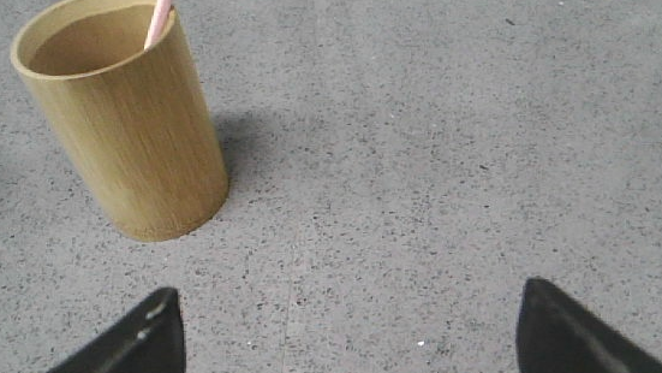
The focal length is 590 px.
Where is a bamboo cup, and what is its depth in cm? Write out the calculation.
Pixel: (125, 107)
Edge pixels: (67, 151), (196, 72)
Apparent size = √((196 − 67)² + (151 − 72)²) = 151 px
True size ≈ 7.8 cm
Distance = focal length × true size ÷ apparent size = 590 × 7.8 ÷ 151 = 30.5 cm
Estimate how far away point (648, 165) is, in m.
0.38
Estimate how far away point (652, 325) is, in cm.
30.5
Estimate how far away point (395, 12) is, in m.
0.52
